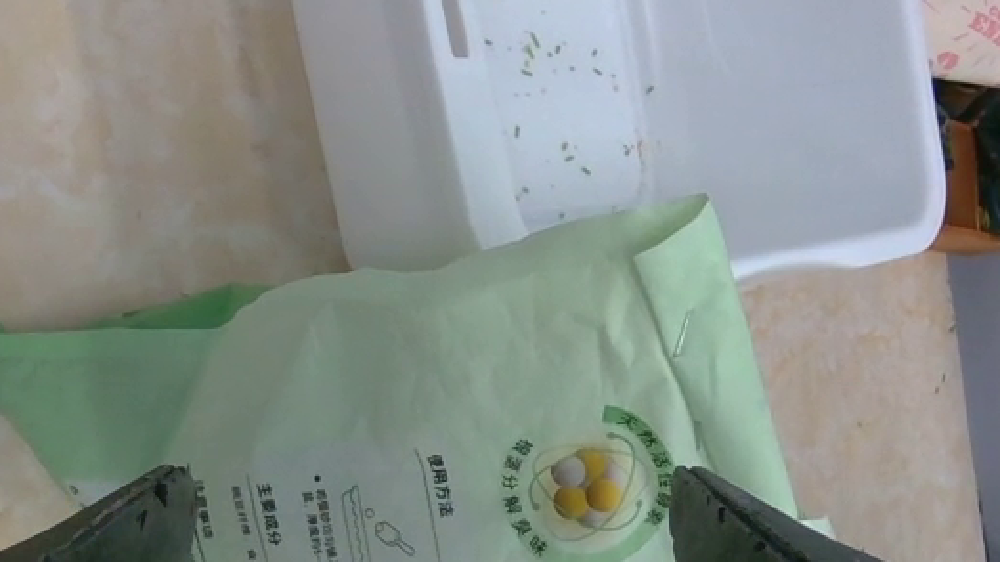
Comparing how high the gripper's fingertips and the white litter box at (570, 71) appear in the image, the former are lower.
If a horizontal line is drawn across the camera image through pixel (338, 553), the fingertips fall above it.
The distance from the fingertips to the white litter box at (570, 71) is 39.8 cm.
